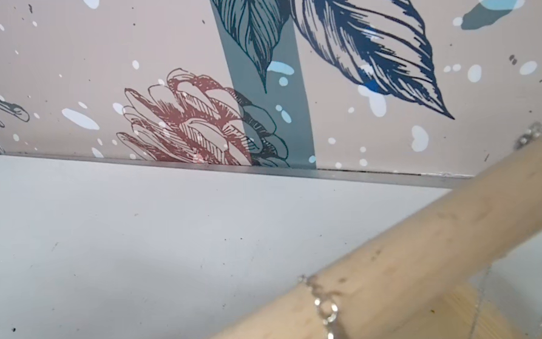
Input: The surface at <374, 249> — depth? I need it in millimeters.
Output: Approx. 98mm.
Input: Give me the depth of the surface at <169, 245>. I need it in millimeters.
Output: Approx. 454mm.
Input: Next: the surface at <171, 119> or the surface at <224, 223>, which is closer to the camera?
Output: The surface at <224, 223>.
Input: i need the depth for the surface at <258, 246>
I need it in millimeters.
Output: Approx. 427mm.
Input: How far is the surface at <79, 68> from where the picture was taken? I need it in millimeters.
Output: Approx. 552mm.
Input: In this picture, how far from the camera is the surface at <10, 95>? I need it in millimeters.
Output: Approx. 634mm.
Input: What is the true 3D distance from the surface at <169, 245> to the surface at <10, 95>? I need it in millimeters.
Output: Approx. 404mm.
